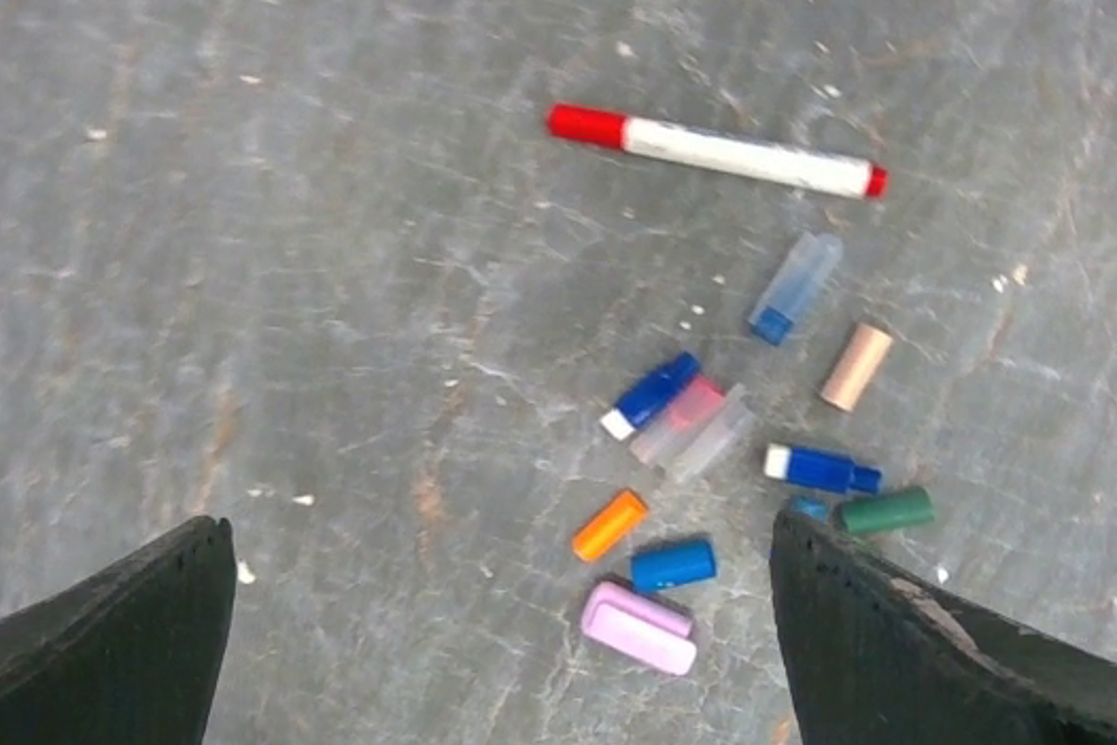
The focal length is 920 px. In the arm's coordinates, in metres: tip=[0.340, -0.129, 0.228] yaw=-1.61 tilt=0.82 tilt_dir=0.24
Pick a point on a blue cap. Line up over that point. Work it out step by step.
Blue cap: pixel (680, 563)
Going straight down, the gripper lands at: (664, 412)
Error right in the image ≈ 0.007 m
Error up in the image ≈ -0.058 m
Image right, in the arm's axes = (cos(yaw), sin(yaw)) = (cos(-1.61), sin(-1.61)) = (-0.039, -0.999)
Image up, in the arm's axes = (-sin(yaw), cos(yaw)) = (0.999, -0.039)
Move = error right * image right + error up * image up = 0.007 * (-0.039, -0.999) + (-0.058) * (0.999, -0.039) = (-0.058, -0.005) m
Target = tip + move = (0.340, -0.129) + (-0.058, -0.005) = (0.282, -0.134) m
Length of the move = sqrt((-0.058)^2 + (-0.005)^2) = 0.058 m
Lined up to begin with (within 0.02 m)? 0.058 >= 0.02, so no
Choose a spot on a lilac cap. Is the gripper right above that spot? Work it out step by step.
Lilac cap: pixel (631, 625)
Going straight down, the gripper lands at: (664, 412)
Error right in the image ≈ -0.011 m
Error up in the image ≈ -0.081 m
Image right, in the arm's axes = (cos(yaw), sin(yaw)) = (cos(-1.61), sin(-1.61)) = (-0.039, -0.999)
Image up, in the arm's axes = (-sin(yaw), cos(yaw)) = (0.999, -0.039)
Move = error right * image right + error up * image up = -0.011 * (-0.039, -0.999) + (-0.081) * (0.999, -0.039) = (-0.080, 0.014) m
Target = tip + move = (0.340, -0.129) + (-0.080, 0.014) = (0.260, -0.115) m
Length of the move = sqrt((-0.080)^2 + 0.014^2) = 0.081 m
Lined up (within 0.02 m)? 0.081 >= 0.02, so no
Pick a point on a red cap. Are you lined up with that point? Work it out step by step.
Red cap: pixel (587, 126)
Going straight down, the gripper lands at: (664, 412)
Error right in the image ≈ -0.028 m
Error up in the image ≈ 0.106 m
Image right, in the arm's axes = (cos(yaw), sin(yaw)) = (cos(-1.61), sin(-1.61)) = (-0.039, -0.999)
Image up, in the arm's axes = (-sin(yaw), cos(yaw)) = (0.999, -0.039)
Move = error right * image right + error up * image up = -0.028 * (-0.039, -0.999) + 0.106 * (0.999, -0.039) = (0.107, 0.024) m
Target = tip + move = (0.340, -0.129) + (0.107, 0.024) = (0.447, -0.105) m
Length of the move = sqrt(0.107^2 + 0.024^2) = 0.110 m
Lined up (within 0.02 m)? 0.110 >= 0.02, so no
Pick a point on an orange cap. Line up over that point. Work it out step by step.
Orange cap: pixel (625, 510)
Going straight down, the gripper lands at: (664, 412)
Error right in the image ≈ -0.014 m
Error up in the image ≈ -0.039 m
Image right, in the arm's axes = (cos(yaw), sin(yaw)) = (cos(-1.61), sin(-1.61)) = (-0.039, -0.999)
Image up, in the arm's axes = (-sin(yaw), cos(yaw)) = (0.999, -0.039)
Move = error right * image right + error up * image up = -0.014 * (-0.039, -0.999) + (-0.039) * (0.999, -0.039) = (-0.038, 0.016) m
Target = tip + move = (0.340, -0.129) + (-0.038, 0.016) = (0.302, -0.113) m
Length of the move = sqrt((-0.038)^2 + 0.016^2) = 0.041 m
Lined up to begin with (within 0.02 m)? 0.041 >= 0.02, so no
